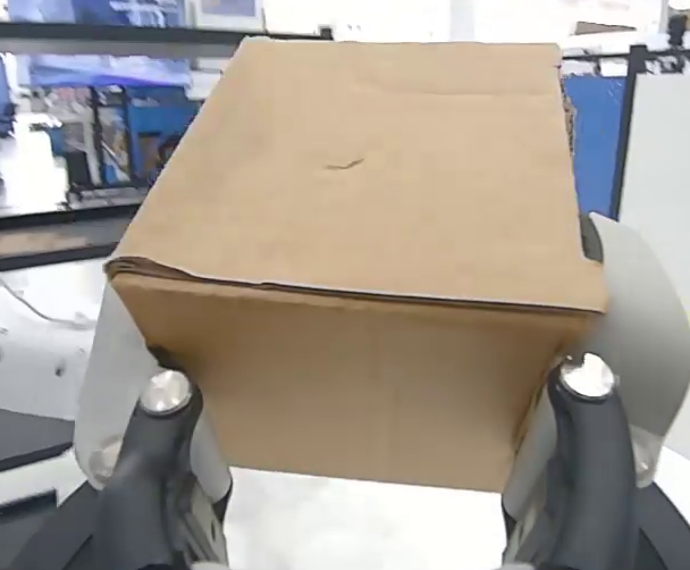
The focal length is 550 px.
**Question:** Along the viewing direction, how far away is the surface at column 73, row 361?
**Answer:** 44 centimetres

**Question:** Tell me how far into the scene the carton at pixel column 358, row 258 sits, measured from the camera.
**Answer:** 9 centimetres

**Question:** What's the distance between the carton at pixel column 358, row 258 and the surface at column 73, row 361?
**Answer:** 42 centimetres

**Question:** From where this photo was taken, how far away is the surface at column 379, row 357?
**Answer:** 9 centimetres

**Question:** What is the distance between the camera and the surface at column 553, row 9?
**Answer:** 604 centimetres

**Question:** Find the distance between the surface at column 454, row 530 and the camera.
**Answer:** 51 centimetres

